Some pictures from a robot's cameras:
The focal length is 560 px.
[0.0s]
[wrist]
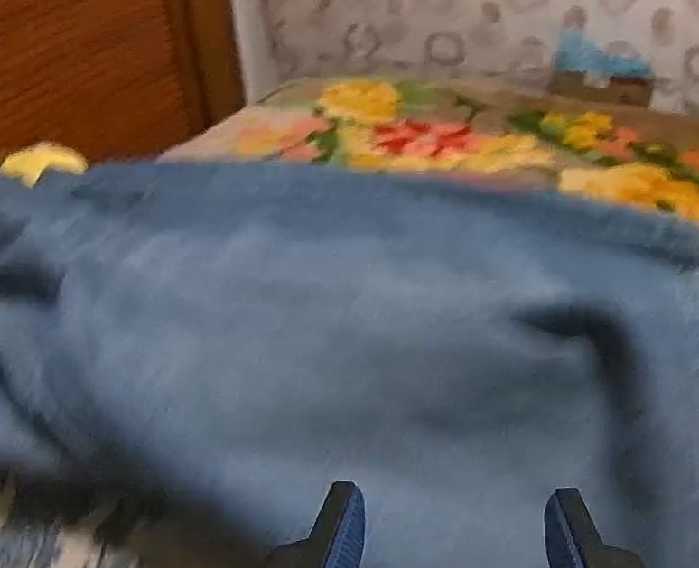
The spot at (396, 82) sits 1.38m from the camera.
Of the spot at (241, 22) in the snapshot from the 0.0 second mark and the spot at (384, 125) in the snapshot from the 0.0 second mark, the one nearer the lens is the spot at (384, 125) in the snapshot from the 0.0 second mark.
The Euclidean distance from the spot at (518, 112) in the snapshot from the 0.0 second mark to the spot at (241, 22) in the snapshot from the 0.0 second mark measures 1.47m.
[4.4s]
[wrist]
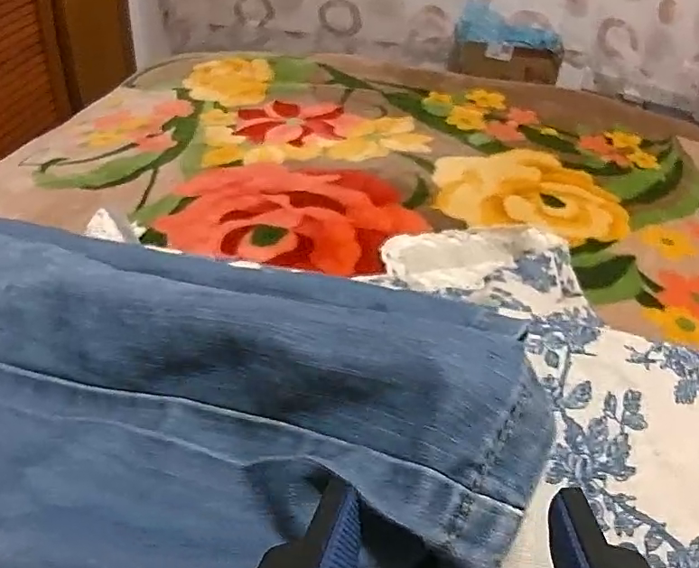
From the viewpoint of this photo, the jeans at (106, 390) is 0.16m away.
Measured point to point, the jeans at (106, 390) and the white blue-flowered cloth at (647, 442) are 0.19m apart.
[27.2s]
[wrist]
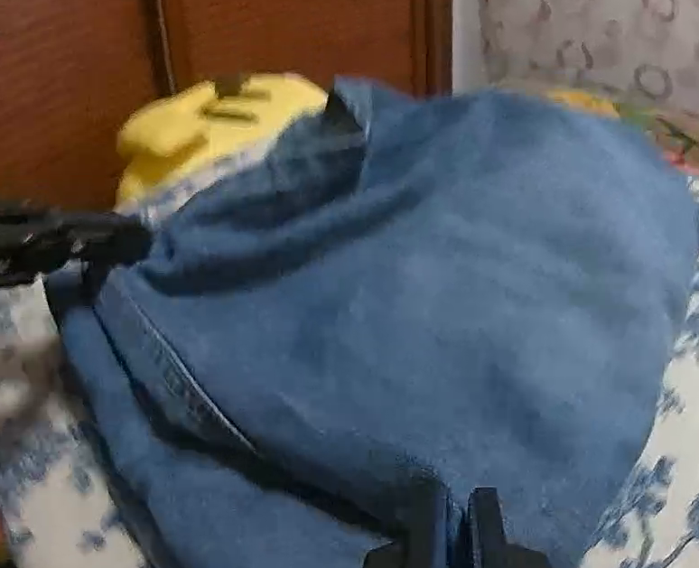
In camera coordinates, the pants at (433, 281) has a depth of 0.20m.
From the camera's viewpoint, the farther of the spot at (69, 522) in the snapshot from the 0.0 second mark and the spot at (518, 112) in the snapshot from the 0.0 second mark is the spot at (518, 112) in the snapshot from the 0.0 second mark.
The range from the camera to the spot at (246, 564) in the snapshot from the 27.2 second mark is 0.14m.
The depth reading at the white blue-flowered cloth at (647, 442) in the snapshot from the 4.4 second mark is 0.18m.
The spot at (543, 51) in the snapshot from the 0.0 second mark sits 1.82m from the camera.
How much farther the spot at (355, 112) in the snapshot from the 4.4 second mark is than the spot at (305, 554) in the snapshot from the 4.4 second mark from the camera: 0.97m.
